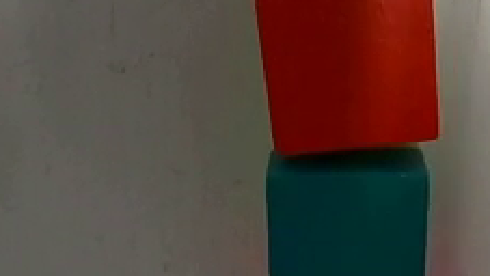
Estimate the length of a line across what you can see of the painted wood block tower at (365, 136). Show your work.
Physical size ≈ 2.3 cm
Edge pixels: (272, 131), (429, 141)
Size in pixels = √((429 - 272)² + (141 - 131)²) = 157 px
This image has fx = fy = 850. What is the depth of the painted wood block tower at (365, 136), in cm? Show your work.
Distance from the camera = focal length · physical size / size in pixels = 850 · 2.3 / 157 = 12.5 cm
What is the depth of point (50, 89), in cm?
15.8
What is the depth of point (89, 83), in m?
0.158
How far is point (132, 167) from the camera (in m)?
0.165
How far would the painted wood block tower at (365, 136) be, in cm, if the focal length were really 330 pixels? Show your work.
Distance from the camera = focal length · physical size / size in pixels = 330 · 2.3 / 157 = 4.8 cm
